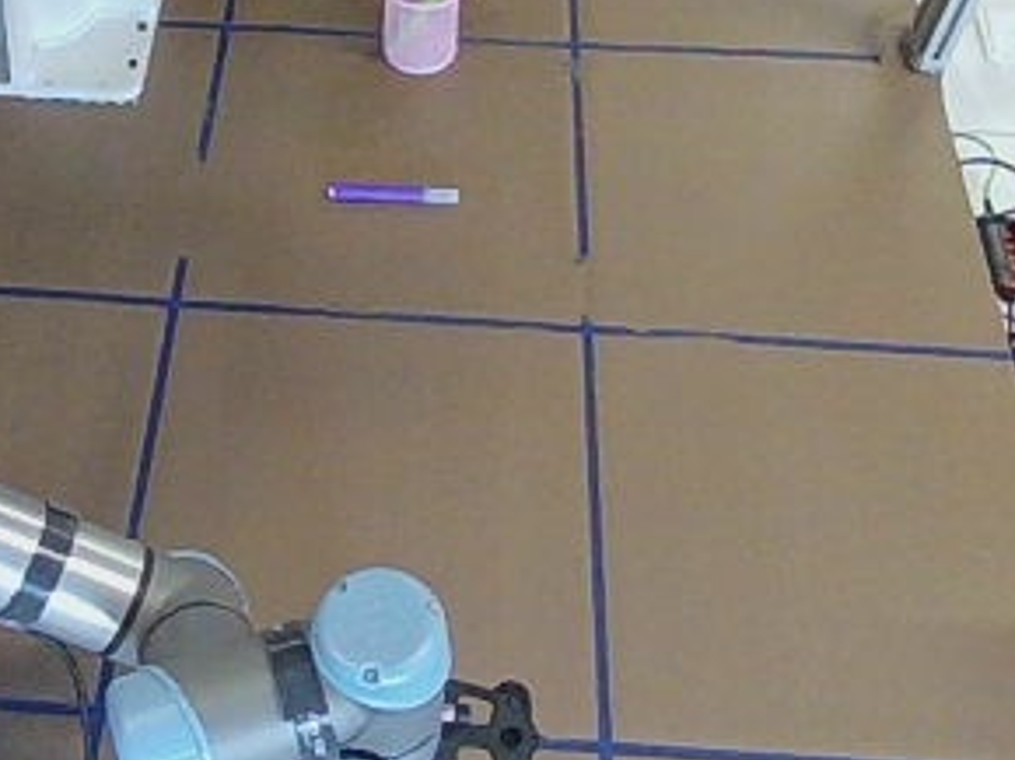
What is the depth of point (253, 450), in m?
1.160
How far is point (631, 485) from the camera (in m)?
1.141
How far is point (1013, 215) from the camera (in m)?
1.398
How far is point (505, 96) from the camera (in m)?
1.419
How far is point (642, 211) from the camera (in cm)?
132.2
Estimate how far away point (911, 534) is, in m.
1.114
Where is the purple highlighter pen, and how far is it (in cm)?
(369, 194), 133.1 cm
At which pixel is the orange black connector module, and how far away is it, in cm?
(1013, 243), 138.5 cm
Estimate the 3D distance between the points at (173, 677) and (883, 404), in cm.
77.1
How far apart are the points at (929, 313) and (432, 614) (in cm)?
76.8
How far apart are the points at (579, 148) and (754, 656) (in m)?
0.571
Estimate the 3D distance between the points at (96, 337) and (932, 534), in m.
0.771
